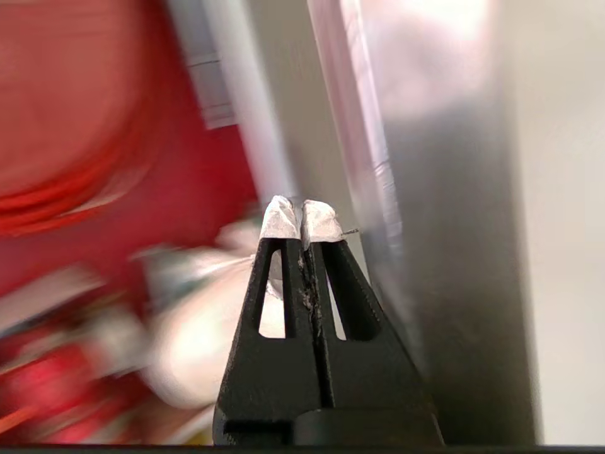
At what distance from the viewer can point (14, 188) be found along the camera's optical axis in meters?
0.449

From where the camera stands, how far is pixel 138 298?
2.136 ft

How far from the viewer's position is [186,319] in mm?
597

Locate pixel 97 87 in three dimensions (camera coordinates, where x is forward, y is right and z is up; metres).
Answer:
(0.484, -0.258, 0.176)

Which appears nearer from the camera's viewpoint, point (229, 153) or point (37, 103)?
point (37, 103)

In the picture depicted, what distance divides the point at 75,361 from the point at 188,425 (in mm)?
195

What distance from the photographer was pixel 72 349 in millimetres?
501

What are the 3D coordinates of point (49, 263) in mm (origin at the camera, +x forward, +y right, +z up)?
(561, -375, -54)

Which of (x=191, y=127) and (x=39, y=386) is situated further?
(x=191, y=127)

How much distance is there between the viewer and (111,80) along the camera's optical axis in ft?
1.620

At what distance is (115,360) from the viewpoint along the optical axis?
0.524 metres

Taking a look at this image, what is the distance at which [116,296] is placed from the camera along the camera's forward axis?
2.045 feet

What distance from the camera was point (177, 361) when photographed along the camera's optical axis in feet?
1.903

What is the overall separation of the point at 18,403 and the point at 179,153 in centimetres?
42.6

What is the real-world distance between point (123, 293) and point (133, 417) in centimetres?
19.1

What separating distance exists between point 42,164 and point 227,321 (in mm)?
350

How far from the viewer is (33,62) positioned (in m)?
0.433

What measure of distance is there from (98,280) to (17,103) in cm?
28.6

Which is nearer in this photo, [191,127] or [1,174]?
[1,174]

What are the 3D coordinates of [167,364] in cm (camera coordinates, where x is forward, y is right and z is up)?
(57.1, -19.7, -20.0)

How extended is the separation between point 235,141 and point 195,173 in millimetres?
97
